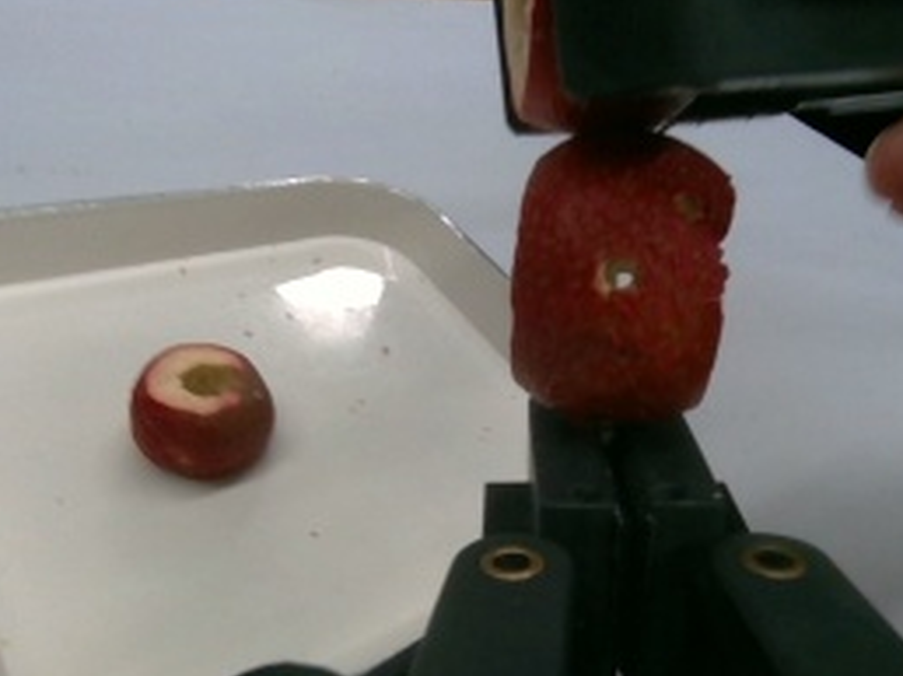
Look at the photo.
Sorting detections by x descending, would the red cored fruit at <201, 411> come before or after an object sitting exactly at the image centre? after
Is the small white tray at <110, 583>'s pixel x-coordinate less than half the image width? yes
